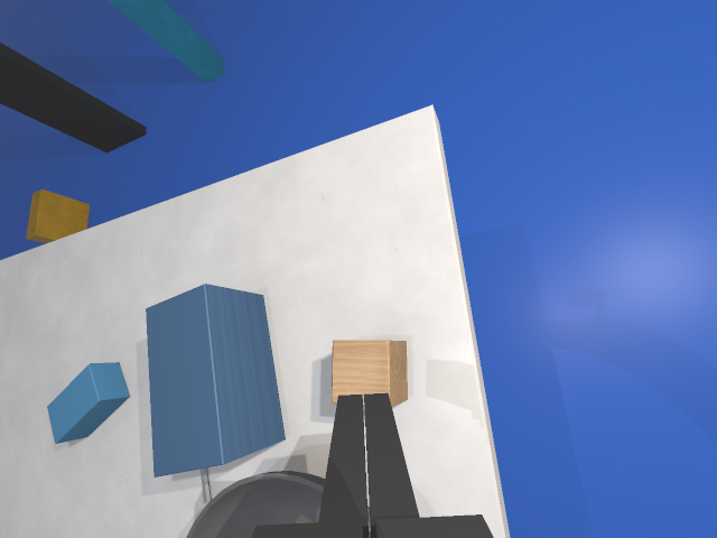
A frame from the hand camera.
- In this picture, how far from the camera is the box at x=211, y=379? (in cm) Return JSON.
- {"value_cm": 24.4}
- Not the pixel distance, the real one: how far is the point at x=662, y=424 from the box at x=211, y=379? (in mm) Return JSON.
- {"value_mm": 1005}
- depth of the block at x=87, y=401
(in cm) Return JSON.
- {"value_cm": 34.8}
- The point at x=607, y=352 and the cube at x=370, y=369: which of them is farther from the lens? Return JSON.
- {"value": "point at x=607, y=352"}
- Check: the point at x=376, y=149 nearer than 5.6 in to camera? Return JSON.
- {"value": false}
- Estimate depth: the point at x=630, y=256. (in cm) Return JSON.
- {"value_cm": 89.0}
